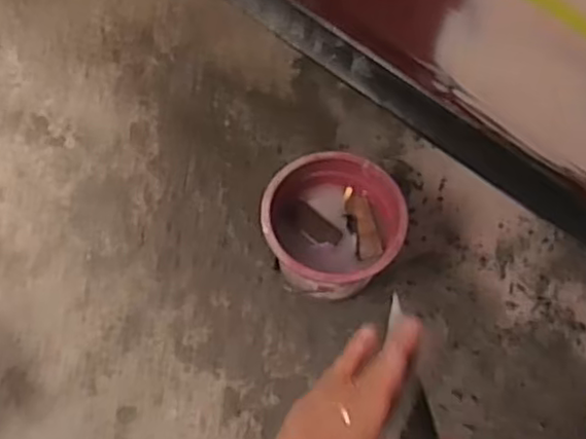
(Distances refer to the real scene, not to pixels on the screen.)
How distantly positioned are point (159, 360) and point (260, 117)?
61.8cm

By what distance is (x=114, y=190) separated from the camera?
1564 millimetres

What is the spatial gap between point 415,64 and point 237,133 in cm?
55.3

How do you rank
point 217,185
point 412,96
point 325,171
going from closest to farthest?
point 412,96 → point 325,171 → point 217,185

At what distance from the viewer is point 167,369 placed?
4.619ft

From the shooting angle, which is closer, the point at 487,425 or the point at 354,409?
the point at 354,409

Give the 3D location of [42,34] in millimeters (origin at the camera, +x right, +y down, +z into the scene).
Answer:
(-635, -473, 1747)

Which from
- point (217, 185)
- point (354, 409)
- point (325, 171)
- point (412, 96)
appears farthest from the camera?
point (217, 185)

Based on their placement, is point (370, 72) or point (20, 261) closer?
point (370, 72)

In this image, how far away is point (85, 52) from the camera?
173.1 cm

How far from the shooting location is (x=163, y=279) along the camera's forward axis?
149.7cm

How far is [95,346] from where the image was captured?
1421 mm

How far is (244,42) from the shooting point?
1.748 meters

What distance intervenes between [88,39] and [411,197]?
896 millimetres

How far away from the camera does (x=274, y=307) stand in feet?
4.811

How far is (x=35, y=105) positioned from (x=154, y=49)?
320 mm

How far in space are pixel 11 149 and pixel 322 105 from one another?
28.83 inches

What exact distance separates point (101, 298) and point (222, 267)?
259 mm

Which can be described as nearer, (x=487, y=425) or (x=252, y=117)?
(x=487, y=425)

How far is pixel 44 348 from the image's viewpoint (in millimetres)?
1409

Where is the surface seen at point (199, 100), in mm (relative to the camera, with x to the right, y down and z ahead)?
(-227, -291, 1678)

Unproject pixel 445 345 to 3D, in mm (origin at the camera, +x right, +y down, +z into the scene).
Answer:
(307, 253, 1447)

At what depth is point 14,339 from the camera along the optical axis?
55.64 inches
